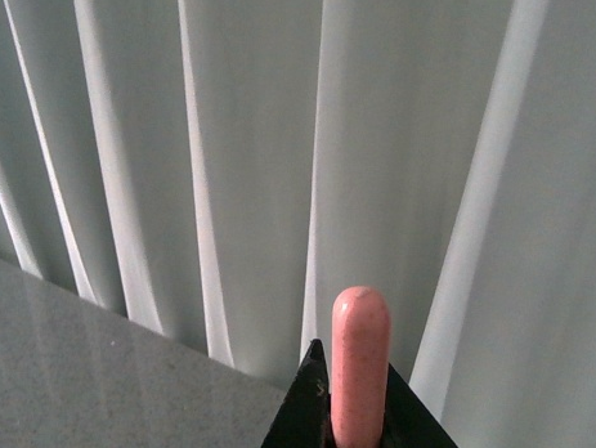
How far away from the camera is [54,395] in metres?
0.593

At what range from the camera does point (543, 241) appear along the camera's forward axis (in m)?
0.376

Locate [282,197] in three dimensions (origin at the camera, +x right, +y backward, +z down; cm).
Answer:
(-1.6, -52.2, -2.6)

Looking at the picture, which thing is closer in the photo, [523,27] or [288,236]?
[523,27]

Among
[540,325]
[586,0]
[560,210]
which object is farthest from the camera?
[540,325]

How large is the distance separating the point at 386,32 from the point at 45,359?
22.54 inches

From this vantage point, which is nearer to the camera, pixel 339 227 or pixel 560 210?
pixel 560 210

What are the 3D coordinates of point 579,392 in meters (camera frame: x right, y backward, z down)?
(0.250, -0.451, 0.149)

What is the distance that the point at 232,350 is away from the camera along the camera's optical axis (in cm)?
62.8

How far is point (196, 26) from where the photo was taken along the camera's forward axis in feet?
1.492

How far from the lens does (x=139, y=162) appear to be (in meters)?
0.586

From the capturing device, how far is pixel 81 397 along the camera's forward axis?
59.3 centimetres

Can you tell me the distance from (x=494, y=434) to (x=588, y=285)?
176 mm

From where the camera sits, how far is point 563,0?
306mm

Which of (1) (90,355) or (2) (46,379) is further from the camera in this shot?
(1) (90,355)

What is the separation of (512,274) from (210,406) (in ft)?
1.210

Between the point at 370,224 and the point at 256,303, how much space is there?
7.63 inches

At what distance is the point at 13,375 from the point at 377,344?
0.686m

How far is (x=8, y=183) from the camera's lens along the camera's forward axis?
768 millimetres

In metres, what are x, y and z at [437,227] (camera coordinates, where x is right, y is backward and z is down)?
(0.123, -0.456, 0.003)

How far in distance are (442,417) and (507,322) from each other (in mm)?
130

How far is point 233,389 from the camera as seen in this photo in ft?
1.989

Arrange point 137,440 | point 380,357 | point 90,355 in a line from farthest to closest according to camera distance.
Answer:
point 90,355 → point 137,440 → point 380,357
